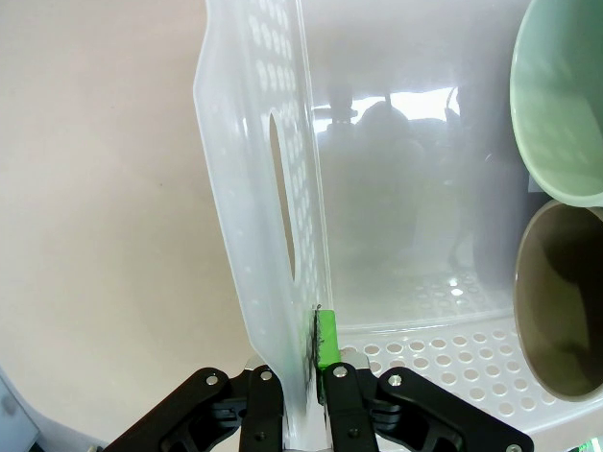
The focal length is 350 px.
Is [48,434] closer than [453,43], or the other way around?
[453,43]

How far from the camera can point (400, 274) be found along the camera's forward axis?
0.197 metres

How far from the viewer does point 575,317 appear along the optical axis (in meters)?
0.155

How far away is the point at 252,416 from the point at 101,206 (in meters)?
0.166

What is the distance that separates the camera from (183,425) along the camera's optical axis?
81mm

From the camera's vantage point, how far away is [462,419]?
2.98 inches

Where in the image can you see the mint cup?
(562, 101)

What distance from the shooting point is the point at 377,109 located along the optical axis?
0.163m

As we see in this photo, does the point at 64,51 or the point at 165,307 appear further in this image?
the point at 165,307

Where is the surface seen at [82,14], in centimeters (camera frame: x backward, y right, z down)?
(-14.4, -12.6, -12.2)

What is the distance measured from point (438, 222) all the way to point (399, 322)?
2.63 inches

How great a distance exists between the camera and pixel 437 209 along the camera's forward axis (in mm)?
181

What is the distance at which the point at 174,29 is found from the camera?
145mm

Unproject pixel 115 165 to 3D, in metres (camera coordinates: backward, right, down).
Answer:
(-0.178, -0.106, -0.035)

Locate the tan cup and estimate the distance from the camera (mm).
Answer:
(564, 291), 157 mm

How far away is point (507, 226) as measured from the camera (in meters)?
0.181

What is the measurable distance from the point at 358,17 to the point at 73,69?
0.162 meters

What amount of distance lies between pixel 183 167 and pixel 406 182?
11.7 cm

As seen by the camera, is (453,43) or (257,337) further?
(453,43)
